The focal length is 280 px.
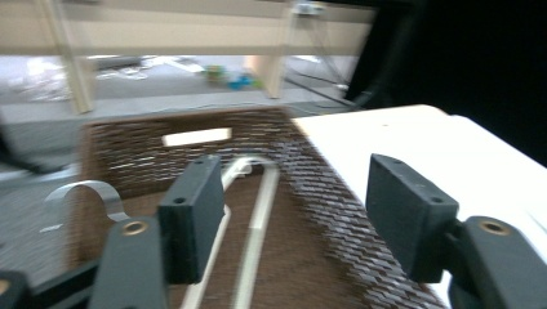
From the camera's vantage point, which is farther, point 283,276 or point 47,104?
point 47,104

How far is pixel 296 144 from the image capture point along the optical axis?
1.294 ft

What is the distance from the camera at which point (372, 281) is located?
0.952 ft

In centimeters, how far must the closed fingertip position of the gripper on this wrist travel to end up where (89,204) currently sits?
24.1

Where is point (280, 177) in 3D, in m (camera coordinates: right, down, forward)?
(0.011, 0.036, 0.449)

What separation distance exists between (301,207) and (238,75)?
1964mm

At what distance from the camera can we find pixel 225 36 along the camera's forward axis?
1671 mm

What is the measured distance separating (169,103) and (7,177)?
0.915 m

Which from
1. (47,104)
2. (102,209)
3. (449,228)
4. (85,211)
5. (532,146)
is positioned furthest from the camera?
(47,104)

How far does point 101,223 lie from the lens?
0.299 m

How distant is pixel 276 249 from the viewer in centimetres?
35.4

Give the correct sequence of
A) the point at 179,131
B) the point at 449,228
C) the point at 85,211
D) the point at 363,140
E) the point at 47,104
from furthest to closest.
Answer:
1. the point at 47,104
2. the point at 363,140
3. the point at 179,131
4. the point at 85,211
5. the point at 449,228

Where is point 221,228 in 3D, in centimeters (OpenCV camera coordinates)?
(-6.8, 9.6, 36.4)

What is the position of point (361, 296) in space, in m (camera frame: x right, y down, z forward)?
(0.097, 0.157, 0.308)

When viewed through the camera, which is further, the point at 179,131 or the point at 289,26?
the point at 289,26

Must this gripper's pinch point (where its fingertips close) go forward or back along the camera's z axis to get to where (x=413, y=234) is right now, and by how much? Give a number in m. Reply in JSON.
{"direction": "back", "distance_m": 0.038}

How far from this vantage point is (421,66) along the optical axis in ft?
4.560

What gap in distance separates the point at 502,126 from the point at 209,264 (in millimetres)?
1226

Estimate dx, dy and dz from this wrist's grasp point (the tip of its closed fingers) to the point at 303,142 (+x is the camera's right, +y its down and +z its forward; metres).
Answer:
(0.031, -0.024, 0.261)

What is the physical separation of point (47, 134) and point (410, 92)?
187.9 cm

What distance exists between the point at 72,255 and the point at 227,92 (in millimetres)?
1896

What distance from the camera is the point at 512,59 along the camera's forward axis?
1.020 metres

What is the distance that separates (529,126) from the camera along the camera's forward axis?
98.4 centimetres

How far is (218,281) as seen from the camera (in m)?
0.312

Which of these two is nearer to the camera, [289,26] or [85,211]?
[85,211]

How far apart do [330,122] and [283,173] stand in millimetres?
281

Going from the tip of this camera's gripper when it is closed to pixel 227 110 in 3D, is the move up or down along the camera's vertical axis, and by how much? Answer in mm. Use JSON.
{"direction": "up", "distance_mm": 68}
